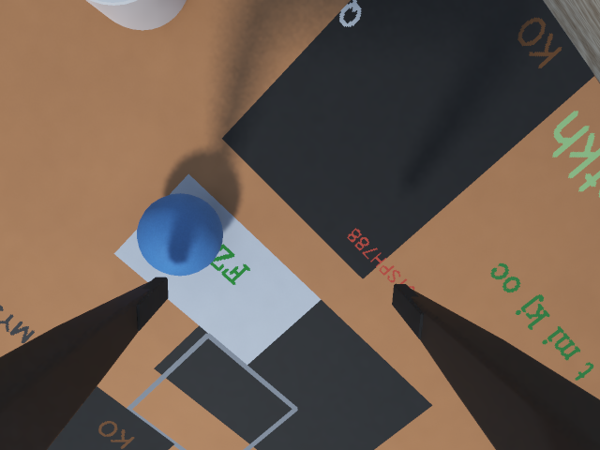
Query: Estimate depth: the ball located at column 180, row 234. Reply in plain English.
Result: The ball located at column 180, row 234 lies at roughly 133 mm from the camera.
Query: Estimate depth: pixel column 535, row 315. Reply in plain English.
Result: Pixel column 535, row 315 lies at roughly 200 mm from the camera.
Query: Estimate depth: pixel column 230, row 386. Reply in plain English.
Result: Pixel column 230, row 386 lies at roughly 197 mm from the camera.
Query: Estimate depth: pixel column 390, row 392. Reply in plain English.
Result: Pixel column 390, row 392 lies at roughly 206 mm from the camera.
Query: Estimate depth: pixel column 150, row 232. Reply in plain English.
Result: Pixel column 150, row 232 lies at roughly 133 mm from the camera.
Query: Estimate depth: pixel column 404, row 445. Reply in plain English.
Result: Pixel column 404, row 445 lies at roughly 217 mm from the camera.
